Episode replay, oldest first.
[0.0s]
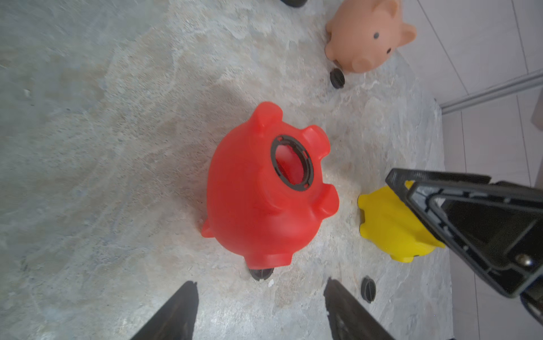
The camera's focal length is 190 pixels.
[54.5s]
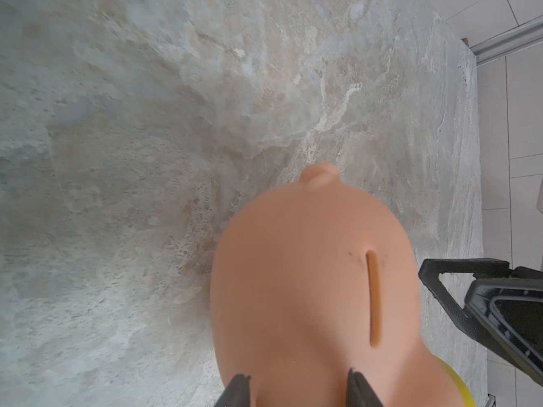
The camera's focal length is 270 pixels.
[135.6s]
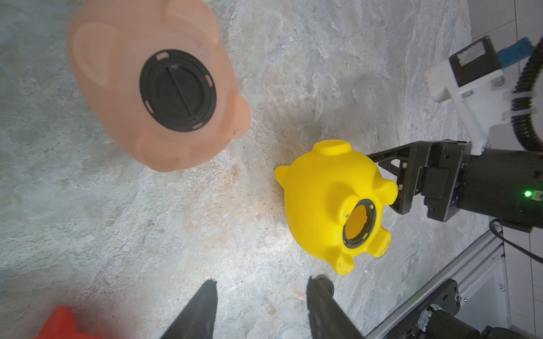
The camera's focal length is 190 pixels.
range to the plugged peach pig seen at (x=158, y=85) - 113 millimetres
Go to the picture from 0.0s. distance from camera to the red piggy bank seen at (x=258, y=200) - 111 millimetres
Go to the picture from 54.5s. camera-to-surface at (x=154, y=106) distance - 156 millimetres
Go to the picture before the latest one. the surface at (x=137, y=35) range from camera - 153 millimetres
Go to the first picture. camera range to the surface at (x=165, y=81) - 182 millimetres
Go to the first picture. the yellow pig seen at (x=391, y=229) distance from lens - 289 millimetres
